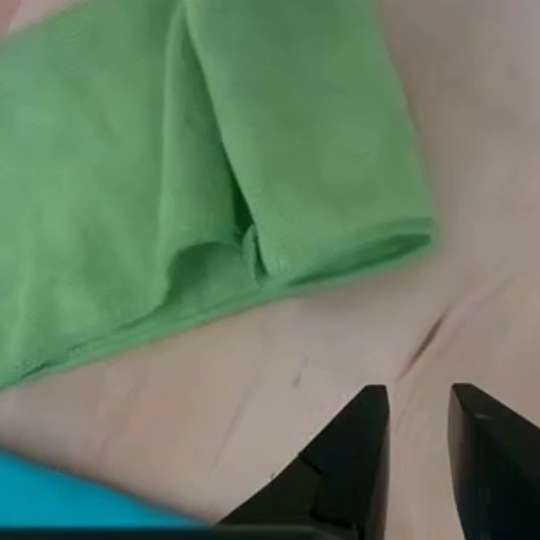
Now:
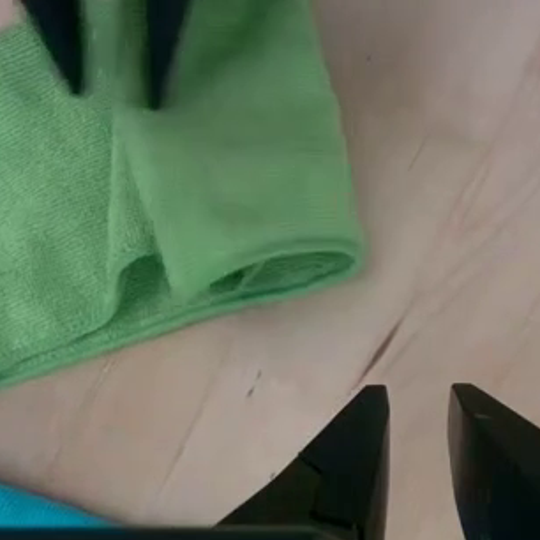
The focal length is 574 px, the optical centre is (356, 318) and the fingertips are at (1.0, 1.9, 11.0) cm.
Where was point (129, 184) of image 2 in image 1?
[180, 171]
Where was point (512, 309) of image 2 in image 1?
out of view
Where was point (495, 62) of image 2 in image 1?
out of view
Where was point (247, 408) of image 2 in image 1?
[293, 396]
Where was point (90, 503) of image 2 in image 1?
[141, 491]
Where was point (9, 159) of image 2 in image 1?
[56, 148]
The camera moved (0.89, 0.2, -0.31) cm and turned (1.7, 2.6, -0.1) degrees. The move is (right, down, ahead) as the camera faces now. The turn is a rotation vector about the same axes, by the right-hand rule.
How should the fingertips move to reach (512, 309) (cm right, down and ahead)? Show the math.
In image 1: out of view, so can't triangulate
Depth ≈ 21.9 cm
Right of the camera = (x - centre x) · depth / focal length = (512 - 356) · 21.9 / 574 = 6.0 cm
Down from the camera = (y - centre y) · depth / focal length = (309 - 318) · 21.9 / 574 = -0.3 cm
Offset = (right, down, depth) - fingertips = (6.0, -0.3, 21.9) - (1.0, 1.9, 11.0) = (5.0, -2.2, 10.9) cm
Between the fingers? no
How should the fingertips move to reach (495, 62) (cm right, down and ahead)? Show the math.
In image 1: out of view, so can't triangulate
Depth ≈ 23.0 cm
Right of the camera = (x - centre x) · depth / focal length = (495 - 356) · 23.0 / 574 = 5.6 cm
Down from the camera = (y - centre y) · depth / focal length = (62 - 318) · 23.0 / 574 = -10.3 cm
Offset = (right, down, depth) - fingertips = (5.6, -10.3, 23.0) - (1.0, 1.9, 11.0) = (4.6, -12.2, 12.0) cm
Between the fingers? no
